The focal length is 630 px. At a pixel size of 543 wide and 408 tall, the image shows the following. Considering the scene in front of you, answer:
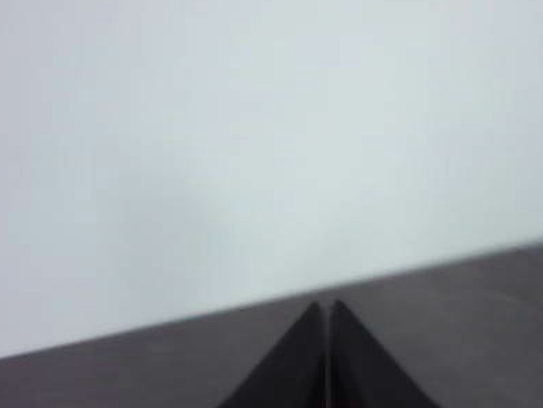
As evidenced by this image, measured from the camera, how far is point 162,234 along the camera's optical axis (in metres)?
0.715

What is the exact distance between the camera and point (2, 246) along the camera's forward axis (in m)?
0.675

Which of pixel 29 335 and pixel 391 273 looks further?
pixel 391 273

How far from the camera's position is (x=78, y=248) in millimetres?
697

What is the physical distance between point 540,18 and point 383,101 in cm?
22.1

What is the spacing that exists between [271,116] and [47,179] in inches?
9.30

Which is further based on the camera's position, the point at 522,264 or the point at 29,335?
the point at 522,264

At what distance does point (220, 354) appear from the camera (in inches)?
28.50

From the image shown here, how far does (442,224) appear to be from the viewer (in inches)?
32.29

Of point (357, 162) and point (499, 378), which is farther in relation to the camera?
point (357, 162)

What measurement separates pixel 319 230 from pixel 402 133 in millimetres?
156

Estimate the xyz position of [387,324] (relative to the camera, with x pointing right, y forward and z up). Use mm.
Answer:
(138, 745, -143)

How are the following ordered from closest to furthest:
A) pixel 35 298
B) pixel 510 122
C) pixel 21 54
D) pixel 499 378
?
pixel 21 54
pixel 499 378
pixel 35 298
pixel 510 122

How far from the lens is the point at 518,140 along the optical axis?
31.27 inches

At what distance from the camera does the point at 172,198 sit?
69.8cm

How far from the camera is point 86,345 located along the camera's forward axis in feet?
2.479

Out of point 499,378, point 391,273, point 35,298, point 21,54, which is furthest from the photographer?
point 391,273

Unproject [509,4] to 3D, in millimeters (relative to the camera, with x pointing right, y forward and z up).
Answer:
(279, 707, 234)

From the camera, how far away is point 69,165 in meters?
0.654

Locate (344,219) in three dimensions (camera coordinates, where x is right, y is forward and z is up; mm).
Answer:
(91, 774, -19)

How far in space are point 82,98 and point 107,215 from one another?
12.9 centimetres

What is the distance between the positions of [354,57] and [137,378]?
419 mm

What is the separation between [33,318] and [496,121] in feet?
1.939
